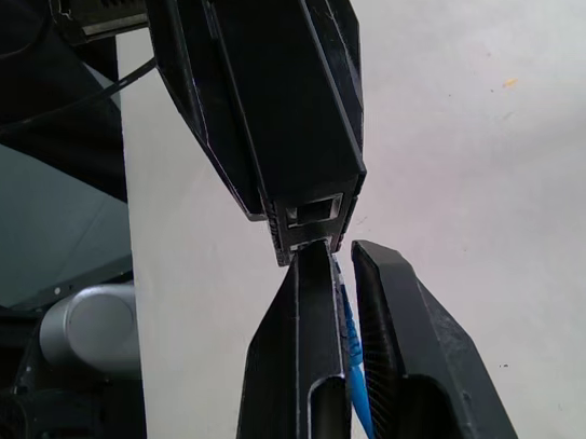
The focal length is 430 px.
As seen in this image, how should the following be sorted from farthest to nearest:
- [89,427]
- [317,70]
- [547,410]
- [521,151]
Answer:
[89,427]
[521,151]
[547,410]
[317,70]

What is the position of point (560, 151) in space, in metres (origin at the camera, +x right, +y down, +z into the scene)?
(0.137, -0.035, 0.214)

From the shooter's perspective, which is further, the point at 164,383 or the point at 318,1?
the point at 164,383

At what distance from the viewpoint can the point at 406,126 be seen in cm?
24.7

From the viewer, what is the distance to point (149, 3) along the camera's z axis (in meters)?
0.10

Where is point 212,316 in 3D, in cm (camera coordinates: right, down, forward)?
(-4.1, 5.0, 21.7)

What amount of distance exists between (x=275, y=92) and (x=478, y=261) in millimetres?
161

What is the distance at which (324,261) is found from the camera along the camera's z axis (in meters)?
0.08

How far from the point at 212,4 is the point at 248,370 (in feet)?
0.24

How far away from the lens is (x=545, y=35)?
244 millimetres

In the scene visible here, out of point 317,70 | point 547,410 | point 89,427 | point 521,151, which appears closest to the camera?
point 317,70

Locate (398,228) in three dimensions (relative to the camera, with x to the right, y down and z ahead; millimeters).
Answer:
(56, 5, 223)

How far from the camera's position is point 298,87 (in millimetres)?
82

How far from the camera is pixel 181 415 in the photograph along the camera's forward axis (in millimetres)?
202

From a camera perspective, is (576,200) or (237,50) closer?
(237,50)

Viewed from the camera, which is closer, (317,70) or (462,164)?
(317,70)

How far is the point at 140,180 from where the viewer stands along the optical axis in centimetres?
27.9

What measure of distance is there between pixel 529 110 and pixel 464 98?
3.5 cm

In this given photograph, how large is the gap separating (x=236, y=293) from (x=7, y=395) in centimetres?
25.3

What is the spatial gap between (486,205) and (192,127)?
0.573ft

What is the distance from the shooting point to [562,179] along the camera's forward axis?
0.21 metres

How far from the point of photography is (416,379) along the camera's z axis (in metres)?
0.06

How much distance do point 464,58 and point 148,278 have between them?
0.744ft
